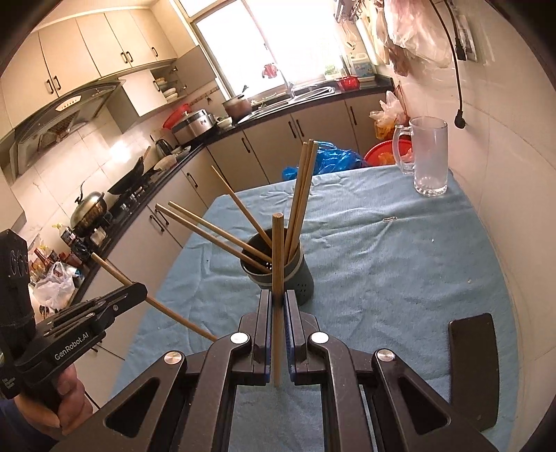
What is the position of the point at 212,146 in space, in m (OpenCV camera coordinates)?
(-0.486, -0.732, 1.514)

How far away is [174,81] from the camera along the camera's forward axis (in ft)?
4.960

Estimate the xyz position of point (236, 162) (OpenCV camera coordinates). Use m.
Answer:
(-0.293, -0.614, 1.586)

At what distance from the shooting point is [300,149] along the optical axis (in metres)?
1.388

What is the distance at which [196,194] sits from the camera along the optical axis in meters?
1.416

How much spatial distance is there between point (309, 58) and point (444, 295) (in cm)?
195.5

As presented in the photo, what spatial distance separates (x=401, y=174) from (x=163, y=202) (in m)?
1.204

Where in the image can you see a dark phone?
(474, 369)

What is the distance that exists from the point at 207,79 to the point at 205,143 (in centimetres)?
75.5

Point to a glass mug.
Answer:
(427,163)

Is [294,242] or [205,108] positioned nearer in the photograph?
[294,242]

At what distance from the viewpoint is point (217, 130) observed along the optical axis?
154.5cm

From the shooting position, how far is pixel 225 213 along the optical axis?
59.8 centimetres

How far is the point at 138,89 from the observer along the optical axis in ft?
3.591

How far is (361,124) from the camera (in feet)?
3.736

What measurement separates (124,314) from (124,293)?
0.966m

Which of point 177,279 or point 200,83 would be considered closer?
point 177,279

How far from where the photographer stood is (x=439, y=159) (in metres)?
0.289

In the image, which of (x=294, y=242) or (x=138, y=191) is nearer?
(x=294, y=242)
